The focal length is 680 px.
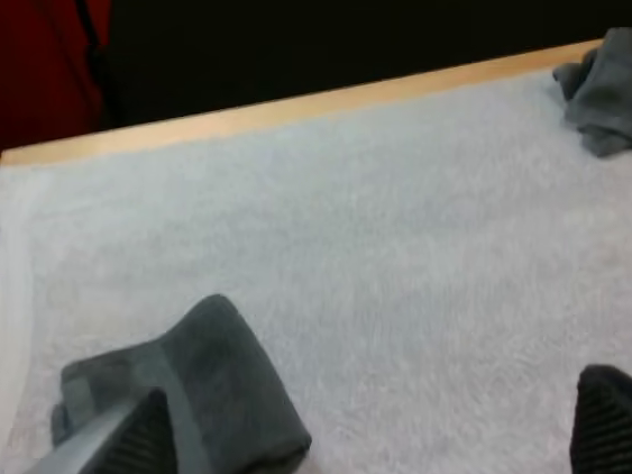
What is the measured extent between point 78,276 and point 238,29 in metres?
0.635

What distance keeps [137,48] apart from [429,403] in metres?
0.924

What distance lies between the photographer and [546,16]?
99.0 cm

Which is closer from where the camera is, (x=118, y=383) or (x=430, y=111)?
(x=118, y=383)

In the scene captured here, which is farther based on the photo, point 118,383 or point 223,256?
point 223,256

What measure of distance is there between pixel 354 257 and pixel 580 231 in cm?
19.6

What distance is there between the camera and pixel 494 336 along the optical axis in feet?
1.655

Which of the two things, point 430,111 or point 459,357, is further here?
point 430,111

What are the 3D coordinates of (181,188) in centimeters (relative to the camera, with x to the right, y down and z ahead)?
(-13.8, -5.0, 71.0)

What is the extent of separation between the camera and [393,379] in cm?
48.5

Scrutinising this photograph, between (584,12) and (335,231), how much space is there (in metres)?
0.622

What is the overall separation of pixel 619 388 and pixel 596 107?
0.666 m

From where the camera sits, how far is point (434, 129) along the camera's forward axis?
73.4cm

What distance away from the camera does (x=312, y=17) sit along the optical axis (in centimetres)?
110.1

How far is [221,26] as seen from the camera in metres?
1.133

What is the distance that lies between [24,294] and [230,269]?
18.1cm

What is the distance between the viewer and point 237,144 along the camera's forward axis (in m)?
0.765

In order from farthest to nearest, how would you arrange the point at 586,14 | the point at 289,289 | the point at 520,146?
the point at 586,14
the point at 520,146
the point at 289,289

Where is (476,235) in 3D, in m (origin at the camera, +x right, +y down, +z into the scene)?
(0.140, -0.002, 0.595)

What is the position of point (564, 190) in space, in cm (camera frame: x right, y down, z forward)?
(22.9, -4.3, 62.8)

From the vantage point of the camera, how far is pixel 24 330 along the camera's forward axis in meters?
0.572

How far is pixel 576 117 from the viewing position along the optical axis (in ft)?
2.273

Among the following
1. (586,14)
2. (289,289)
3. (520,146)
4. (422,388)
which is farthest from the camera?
(586,14)
